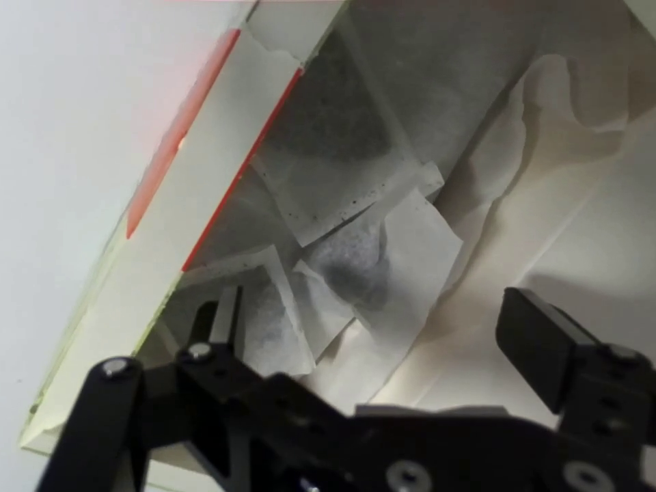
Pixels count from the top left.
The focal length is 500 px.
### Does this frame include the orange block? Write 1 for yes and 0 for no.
0

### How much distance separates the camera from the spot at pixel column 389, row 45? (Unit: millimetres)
Looks like 209 mm.

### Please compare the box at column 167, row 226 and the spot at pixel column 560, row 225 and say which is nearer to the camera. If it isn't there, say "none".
The box at column 167, row 226, I think.

